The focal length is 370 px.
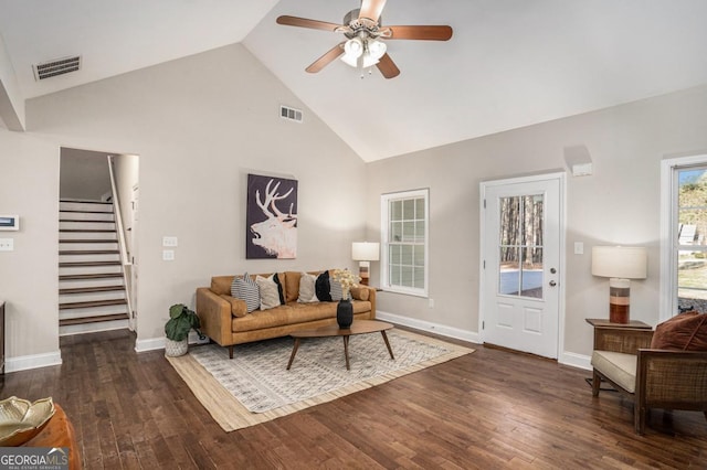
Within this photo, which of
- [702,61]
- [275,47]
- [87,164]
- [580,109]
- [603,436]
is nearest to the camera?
[603,436]

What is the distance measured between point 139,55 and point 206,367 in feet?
11.1

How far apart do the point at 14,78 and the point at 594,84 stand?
5.32 m

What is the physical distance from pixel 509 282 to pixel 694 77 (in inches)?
104

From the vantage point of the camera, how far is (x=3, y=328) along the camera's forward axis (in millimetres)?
3602

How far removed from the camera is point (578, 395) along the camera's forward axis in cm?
328

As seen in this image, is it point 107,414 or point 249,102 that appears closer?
point 107,414

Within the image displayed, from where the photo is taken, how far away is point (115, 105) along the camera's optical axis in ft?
13.9

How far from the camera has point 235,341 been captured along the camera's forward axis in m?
4.08

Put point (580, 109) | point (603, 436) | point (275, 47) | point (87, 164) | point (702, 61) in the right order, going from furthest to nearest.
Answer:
point (87, 164) > point (275, 47) > point (580, 109) > point (702, 61) > point (603, 436)

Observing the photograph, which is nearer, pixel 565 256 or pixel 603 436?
pixel 603 436

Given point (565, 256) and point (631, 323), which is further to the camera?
point (565, 256)

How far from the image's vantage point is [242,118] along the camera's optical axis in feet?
17.0

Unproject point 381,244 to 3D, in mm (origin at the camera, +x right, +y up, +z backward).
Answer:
(481, -160, -6355)

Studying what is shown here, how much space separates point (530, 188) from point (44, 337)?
5597 millimetres

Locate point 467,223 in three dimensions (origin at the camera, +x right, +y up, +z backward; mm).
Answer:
(1563, 159, -5090)

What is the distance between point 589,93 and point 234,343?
14.9ft

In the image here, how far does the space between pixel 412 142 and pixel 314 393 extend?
3.86 meters

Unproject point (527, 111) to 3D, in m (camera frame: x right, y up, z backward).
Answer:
(2.00, 1.42, -4.29)

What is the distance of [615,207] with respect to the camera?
3805 millimetres

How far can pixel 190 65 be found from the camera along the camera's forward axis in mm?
4727

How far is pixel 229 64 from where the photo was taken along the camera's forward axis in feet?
16.5

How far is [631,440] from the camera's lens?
2.54 metres
